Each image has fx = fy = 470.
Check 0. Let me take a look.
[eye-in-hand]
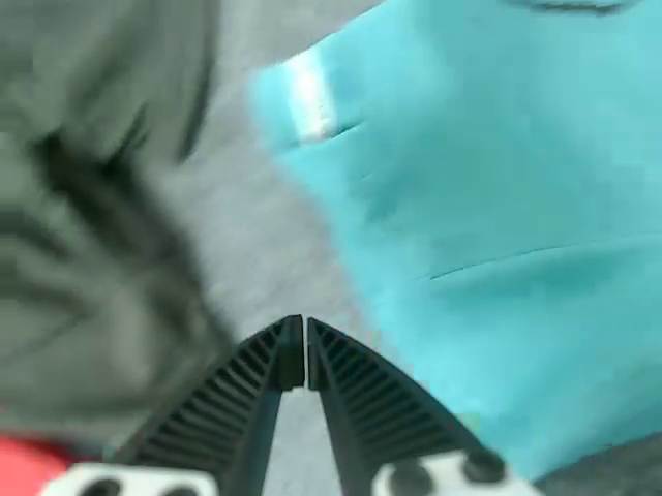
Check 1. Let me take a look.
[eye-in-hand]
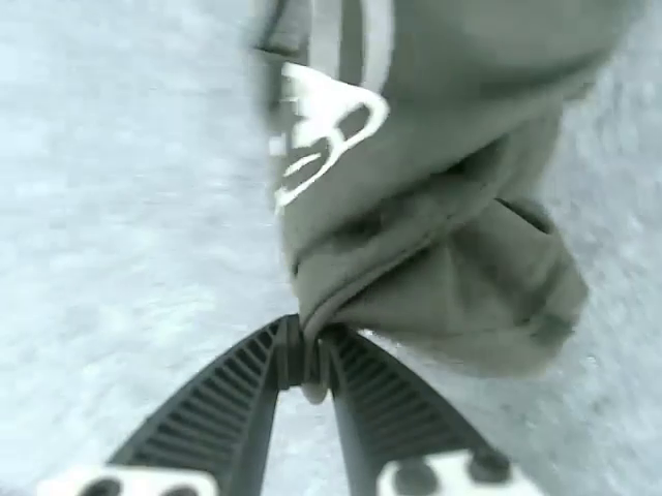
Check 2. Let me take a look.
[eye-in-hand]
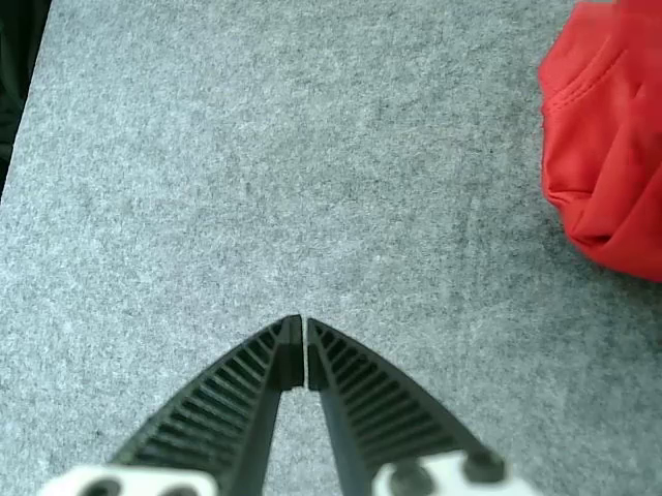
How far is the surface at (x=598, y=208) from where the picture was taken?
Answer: about 19 centimetres
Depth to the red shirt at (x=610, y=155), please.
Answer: about 18 centimetres
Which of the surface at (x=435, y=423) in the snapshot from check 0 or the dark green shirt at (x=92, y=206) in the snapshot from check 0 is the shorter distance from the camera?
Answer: the surface at (x=435, y=423) in the snapshot from check 0
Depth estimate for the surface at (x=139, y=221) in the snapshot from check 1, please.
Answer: about 27 centimetres
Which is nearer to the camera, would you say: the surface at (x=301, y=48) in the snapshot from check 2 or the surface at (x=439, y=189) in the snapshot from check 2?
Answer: the surface at (x=439, y=189) in the snapshot from check 2
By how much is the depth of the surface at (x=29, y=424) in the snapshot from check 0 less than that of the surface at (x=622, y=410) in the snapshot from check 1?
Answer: 4 centimetres
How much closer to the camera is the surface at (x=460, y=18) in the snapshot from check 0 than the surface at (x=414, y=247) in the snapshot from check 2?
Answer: 5 centimetres
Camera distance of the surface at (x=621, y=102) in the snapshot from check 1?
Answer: about 22 centimetres
